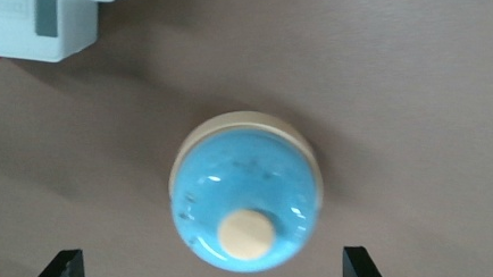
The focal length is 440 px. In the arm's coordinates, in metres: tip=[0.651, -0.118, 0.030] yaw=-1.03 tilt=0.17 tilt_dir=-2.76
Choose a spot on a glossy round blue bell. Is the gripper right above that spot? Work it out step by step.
Glossy round blue bell: pixel (245, 184)
Going straight down, the gripper lands at: (213, 251)
Offset right in the image ≈ 0.013 m
Offset up in the image ≈ 0.029 m
Image right, in the arm's axes = (cos(yaw), sin(yaw)) = (cos(-1.03), sin(-1.03)) = (0.515, -0.857)
Image up, in the arm's axes = (-sin(yaw), cos(yaw)) = (0.857, 0.515)
Move = offset right * image right + offset up * image up = 0.013 * (0.515, -0.857) + 0.029 * (0.857, 0.515) = (0.032, 0.004) m
Goal = tip + move = (0.651, -0.118) + (0.032, 0.004) = (0.683, -0.114) m
Distance to move = sqrt(0.032^2 + 0.004^2) = 0.032 m
Lined up (within 0.02 m)? 0.032 >= 0.02, so no
